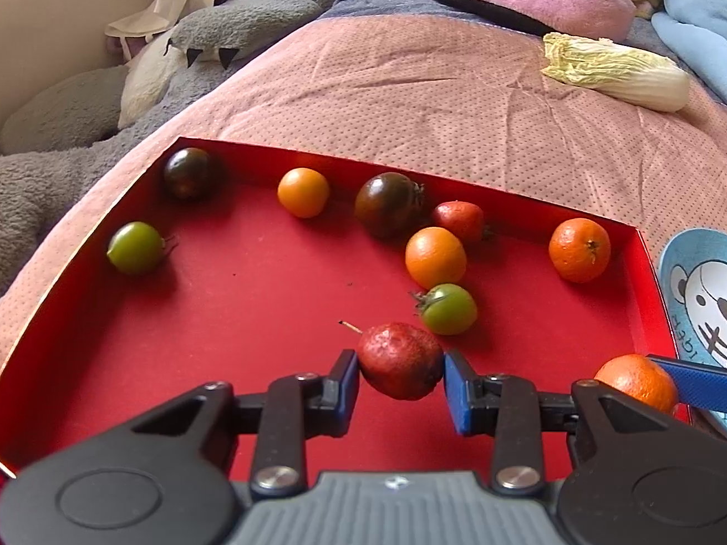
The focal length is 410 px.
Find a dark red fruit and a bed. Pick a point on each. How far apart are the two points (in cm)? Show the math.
Dark red fruit: pixel (401, 361), depth ≈ 14.6 cm
Bed: pixel (448, 95), depth ≈ 38.8 cm
Offset in the image plane ≈ 20.6 cm
Depth offset = 38.8 - 14.6 = 24.2 cm
Straight-line distance = sqrt(offset in the image plane^2 + depth offset^2) = sqrt(20.6^2 + 24.2^2) = 31.8 cm
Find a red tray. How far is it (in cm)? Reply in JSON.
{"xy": [86, 317], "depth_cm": 18.3}
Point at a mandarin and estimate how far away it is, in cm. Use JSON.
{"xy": [636, 382], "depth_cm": 13.2}
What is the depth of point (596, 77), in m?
0.441
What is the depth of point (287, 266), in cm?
23.3
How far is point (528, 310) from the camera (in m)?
0.234
